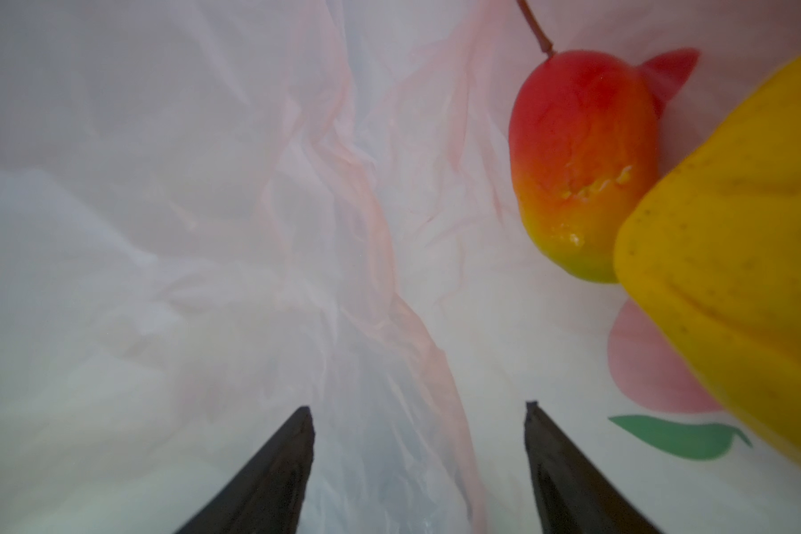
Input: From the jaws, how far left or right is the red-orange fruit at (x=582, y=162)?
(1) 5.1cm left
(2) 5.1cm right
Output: 2
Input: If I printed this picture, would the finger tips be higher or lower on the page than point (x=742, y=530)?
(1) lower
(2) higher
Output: 2
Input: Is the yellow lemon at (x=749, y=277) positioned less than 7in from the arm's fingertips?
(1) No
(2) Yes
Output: 2
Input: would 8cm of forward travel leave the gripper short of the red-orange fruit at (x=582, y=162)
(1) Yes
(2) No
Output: 2
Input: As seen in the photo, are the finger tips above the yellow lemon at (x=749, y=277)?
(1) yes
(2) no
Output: 2
